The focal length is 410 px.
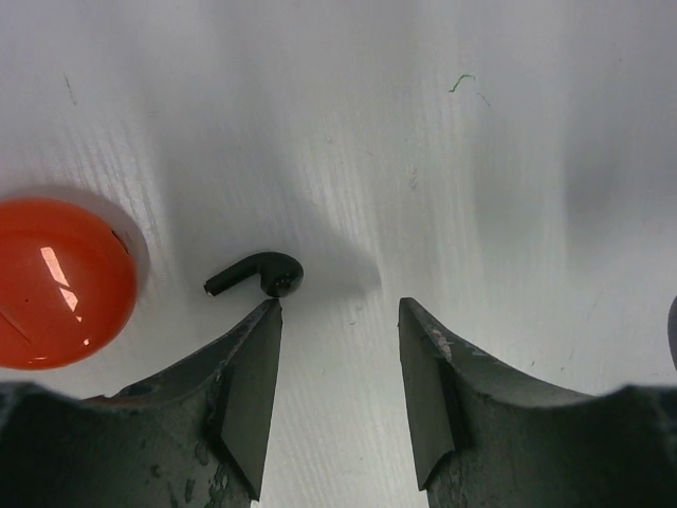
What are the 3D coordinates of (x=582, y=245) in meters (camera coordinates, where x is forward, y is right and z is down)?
(0.186, 0.108, -0.004)

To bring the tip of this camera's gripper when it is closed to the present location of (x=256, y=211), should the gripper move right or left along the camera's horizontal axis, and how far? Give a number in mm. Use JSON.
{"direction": "left", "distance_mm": 27}

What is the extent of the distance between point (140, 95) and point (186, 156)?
21mm

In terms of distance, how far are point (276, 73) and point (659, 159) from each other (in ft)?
0.57

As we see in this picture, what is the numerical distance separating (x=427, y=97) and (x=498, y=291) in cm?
8.8

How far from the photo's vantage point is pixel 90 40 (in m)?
0.11

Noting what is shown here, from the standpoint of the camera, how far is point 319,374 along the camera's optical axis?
0.17 metres

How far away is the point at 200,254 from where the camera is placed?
0.14 metres

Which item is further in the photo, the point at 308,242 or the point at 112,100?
the point at 308,242

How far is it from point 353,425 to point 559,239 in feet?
0.40

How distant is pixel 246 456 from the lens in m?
0.09

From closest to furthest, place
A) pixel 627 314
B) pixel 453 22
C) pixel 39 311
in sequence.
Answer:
pixel 39 311
pixel 453 22
pixel 627 314

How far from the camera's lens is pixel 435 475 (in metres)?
0.09

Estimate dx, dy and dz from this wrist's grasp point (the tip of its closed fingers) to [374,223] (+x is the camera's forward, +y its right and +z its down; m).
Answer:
(0.004, 0.013, -0.030)

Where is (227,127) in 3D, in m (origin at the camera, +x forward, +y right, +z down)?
(0.128, -0.036, -0.039)

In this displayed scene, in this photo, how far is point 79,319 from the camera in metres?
0.11

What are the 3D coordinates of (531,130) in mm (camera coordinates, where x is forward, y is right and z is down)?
(160, 73, -48)

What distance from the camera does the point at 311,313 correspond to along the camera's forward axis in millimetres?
156

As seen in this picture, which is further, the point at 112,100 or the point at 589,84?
the point at 589,84

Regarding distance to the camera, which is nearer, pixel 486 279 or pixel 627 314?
pixel 486 279

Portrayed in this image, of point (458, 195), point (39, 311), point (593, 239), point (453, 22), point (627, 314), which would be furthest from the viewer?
point (627, 314)

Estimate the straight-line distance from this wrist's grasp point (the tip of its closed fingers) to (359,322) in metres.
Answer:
0.02

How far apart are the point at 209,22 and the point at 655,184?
0.20m

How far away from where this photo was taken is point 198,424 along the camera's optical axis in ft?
0.21

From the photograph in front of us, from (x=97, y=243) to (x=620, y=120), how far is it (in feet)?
0.66

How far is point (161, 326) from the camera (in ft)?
0.46

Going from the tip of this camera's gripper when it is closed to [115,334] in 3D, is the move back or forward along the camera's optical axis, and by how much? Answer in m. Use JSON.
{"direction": "back", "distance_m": 0.026}
